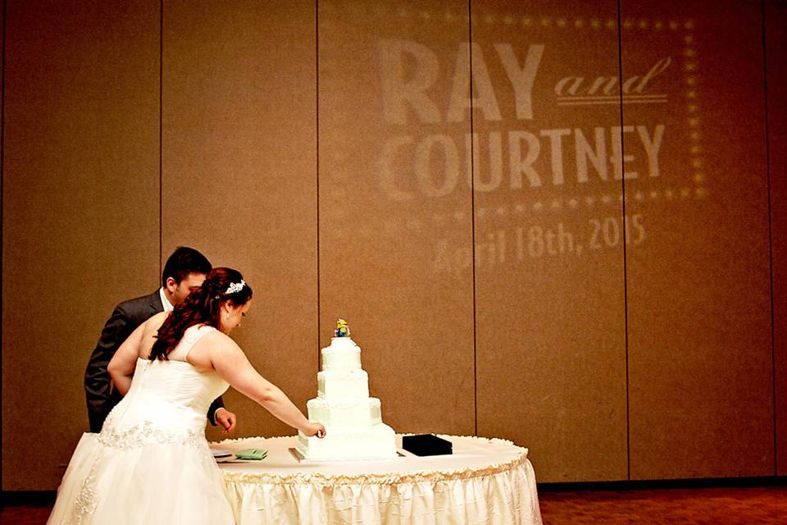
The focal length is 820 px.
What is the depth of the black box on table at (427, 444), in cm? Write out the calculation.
Endpoints: (401, 446), (452, 443)
True span: about 21.6 cm
Span in pixels = sqrt((452 - 401)^2 + (446 - 443)^2) = 51 px
Distance = focal length * true span / span in pixels = 820 * 21.6 / 51 = 347.3 cm
